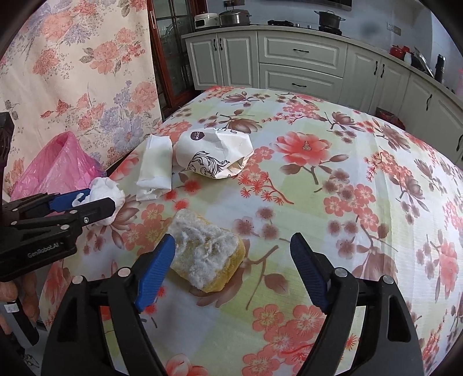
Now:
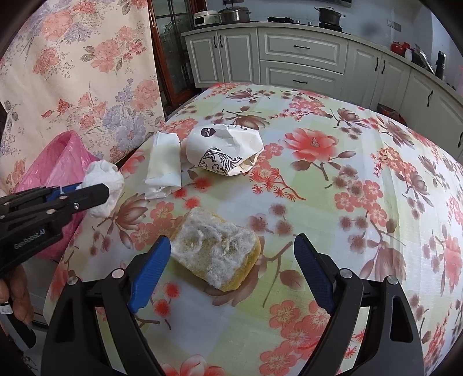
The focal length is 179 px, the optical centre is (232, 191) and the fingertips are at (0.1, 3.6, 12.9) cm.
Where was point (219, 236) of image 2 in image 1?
[203, 238]
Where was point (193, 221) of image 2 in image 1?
[178, 222]
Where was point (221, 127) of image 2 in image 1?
[211, 130]
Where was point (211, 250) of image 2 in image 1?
[194, 252]
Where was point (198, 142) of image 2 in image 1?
[187, 145]
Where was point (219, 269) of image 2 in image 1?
[202, 271]
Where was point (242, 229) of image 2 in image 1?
[225, 231]
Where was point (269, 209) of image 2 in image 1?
[256, 213]
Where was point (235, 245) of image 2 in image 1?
[218, 248]
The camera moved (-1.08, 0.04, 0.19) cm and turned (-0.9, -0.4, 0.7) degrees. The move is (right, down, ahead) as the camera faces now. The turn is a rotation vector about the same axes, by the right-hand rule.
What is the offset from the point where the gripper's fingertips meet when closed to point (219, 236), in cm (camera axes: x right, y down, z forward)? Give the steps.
Same point in image 1: (203, 238)
Lens distortion: small
Without the rotation = (203, 238) rotated by (0.9, 0.4, -0.7) degrees = (205, 235)
Parallax in x = 205 − 219 = -14 px
Pixels from centre = 205 − 232 = -27 px
Depth = (focal length × move right − pixels from centre × move ahead) / parallax = (179 × (-1.08) − (-27) × 0.19) / (-14) = (-193.32 − (-5.13)) / (-14) = -188.19 / (-14) = 13.4 cm
Right of the camera = (x − centre x) × depth / focal length = (219 − 232) × 13.4 / 179 = -1.0 cm
Down from the camera = (y − centre y) × depth / focal length = (236 − 191) × 13.4 / 179 = 3.4 cm
From the fingertips = (right, down, depth) − fingertips = (-1.0, 3.4, 13.4) − (0.1, 3.6, 12.9) = (-1.1, -0.2, 0.5) cm
Would the fingertips close on that exact spot? maybe
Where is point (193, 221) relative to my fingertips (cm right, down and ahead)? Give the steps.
Same point in image 1: (178, 222)
Lens distortion: small
Without the rotation = (178, 222) rotated by (0.9, 0.4, -0.7) degrees = (180, 220)
Parallax in x = 180 − 193 = -13 px
Pixels from centre = 180 − 232 = -52 px
Depth = (focal length × move right − pixels from centre × move ahead) / parallax = (179 × (-1.08) − (-52) × 0.19) / (-13) = (-193.32 − (-9.88)) / (-13) = -183.44 / (-13) = 14.1 cm
Right of the camera ≈ -3.2 cm
Down from the camera ≈ 2.5 cm
From the fingertips = (right, down, depth) − fingertips = (-3.2, 2.5, 14.1) − (0.1, 3.6, 12.9) = (-3.3, -1.1, 1.2) cm
Would the fingertips close on that exact spot? maybe
